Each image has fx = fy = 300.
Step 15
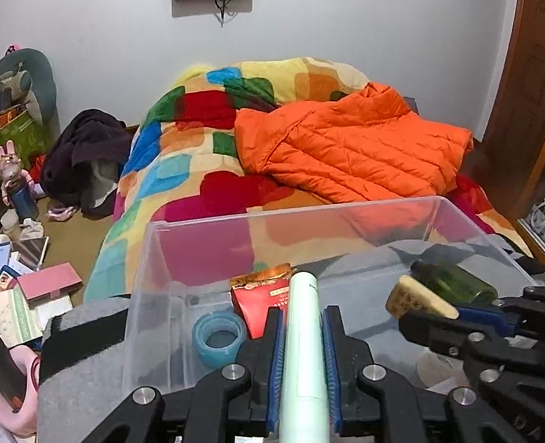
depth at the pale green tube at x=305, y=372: 86 millimetres
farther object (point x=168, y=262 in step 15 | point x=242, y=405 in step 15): Point x=168, y=262 in step 15
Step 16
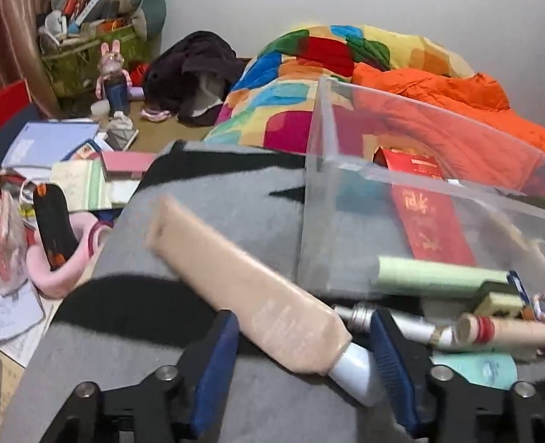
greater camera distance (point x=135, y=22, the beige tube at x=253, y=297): Point x=135, y=22
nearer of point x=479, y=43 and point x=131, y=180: Point x=131, y=180
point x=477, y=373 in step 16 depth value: 98 millimetres
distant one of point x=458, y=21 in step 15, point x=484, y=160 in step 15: Point x=484, y=160 in step 15
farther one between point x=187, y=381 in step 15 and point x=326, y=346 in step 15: Point x=187, y=381 in step 15
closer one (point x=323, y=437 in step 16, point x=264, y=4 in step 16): Point x=323, y=437 in step 16
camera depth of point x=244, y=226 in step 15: 214 millimetres
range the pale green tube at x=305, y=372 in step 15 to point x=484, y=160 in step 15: 2554 millimetres
